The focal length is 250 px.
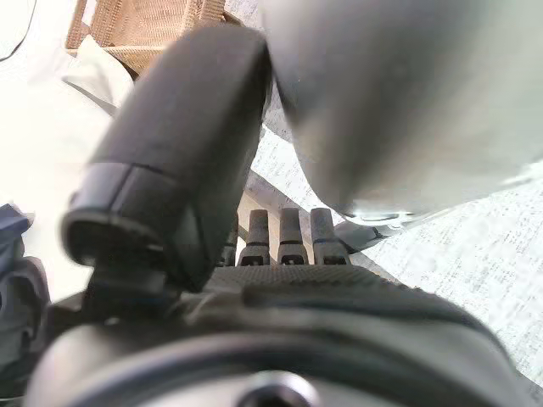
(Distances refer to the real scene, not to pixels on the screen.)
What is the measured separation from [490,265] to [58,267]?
74.2 centimetres

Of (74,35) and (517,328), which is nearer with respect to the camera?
(517,328)

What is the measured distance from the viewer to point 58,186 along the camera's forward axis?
389mm

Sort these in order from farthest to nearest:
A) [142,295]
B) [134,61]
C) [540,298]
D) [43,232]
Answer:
[134,61]
[540,298]
[43,232]
[142,295]

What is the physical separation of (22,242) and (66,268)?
0.079 m

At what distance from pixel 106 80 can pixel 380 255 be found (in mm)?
765

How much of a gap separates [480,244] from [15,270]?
0.776 m

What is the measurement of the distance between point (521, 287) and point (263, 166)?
2.246 feet

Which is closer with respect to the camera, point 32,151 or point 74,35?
point 32,151

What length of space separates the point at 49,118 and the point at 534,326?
0.984 meters

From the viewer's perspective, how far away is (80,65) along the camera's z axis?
0.605 m

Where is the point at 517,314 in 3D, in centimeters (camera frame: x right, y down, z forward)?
(51.3, 21.7, 48.0)

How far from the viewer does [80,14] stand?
78.0 centimetres

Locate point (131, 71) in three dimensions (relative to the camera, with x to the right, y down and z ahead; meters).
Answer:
(-0.329, -0.359, 0.707)

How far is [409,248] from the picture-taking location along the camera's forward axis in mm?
554

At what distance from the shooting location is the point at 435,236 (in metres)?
0.543

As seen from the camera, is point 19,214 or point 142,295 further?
point 19,214

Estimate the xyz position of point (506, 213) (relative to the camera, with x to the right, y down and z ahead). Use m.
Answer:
(0.514, 0.023, 0.509)

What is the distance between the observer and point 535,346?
1.519 feet

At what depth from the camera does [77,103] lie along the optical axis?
1.660ft

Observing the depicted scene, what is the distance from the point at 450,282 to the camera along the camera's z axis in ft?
1.714

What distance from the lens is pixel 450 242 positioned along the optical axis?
0.532 m

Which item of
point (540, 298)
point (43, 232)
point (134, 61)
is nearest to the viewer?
point (43, 232)
